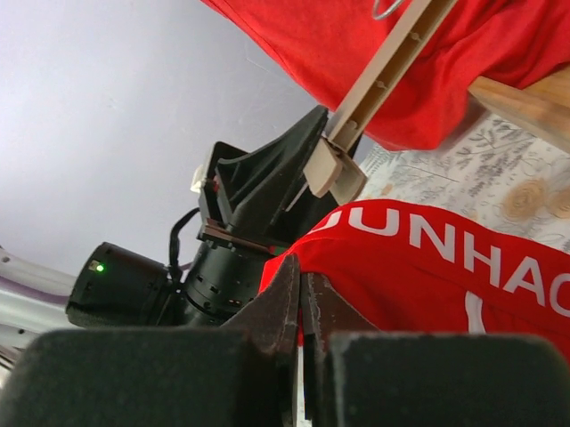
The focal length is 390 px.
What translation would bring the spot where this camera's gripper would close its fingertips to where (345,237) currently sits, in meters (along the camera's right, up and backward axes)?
(0.017, 0.010, -0.001)

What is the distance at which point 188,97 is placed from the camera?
2.145ft

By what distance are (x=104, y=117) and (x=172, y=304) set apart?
49.7 cm

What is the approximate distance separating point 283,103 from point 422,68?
289mm

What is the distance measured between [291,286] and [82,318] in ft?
0.692

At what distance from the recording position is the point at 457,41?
40.1 cm

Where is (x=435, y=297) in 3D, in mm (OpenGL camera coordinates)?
(58, -32, -144)

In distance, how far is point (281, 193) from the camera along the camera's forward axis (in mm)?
219

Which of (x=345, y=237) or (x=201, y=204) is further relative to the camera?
(x=201, y=204)

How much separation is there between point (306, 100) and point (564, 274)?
0.557 m

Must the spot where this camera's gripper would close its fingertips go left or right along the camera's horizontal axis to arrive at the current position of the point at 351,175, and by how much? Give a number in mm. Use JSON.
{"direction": "right", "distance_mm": 28}

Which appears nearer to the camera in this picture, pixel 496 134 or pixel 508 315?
pixel 508 315

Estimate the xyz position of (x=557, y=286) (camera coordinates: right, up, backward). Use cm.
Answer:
(11.5, -3.1, -15.6)

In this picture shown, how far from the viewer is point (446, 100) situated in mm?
399

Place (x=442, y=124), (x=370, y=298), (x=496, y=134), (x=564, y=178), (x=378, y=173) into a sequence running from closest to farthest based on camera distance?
(x=370, y=298) → (x=564, y=178) → (x=496, y=134) → (x=442, y=124) → (x=378, y=173)

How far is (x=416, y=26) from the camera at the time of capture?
184 millimetres

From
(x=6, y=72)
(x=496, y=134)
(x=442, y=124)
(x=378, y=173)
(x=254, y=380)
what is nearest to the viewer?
(x=254, y=380)

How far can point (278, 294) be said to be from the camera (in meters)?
0.101

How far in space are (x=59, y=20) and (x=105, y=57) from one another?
79 millimetres

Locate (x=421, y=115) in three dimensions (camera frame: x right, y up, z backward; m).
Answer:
(0.157, 0.113, -0.437)

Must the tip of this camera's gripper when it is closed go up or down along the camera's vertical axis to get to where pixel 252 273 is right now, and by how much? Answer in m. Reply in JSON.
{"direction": "down", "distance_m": 0.020}

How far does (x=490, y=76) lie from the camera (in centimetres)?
35.8

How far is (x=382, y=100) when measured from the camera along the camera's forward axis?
20.0 cm

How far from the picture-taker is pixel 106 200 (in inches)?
27.81

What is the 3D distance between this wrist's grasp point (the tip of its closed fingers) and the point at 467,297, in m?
0.066

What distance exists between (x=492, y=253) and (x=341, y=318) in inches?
3.94
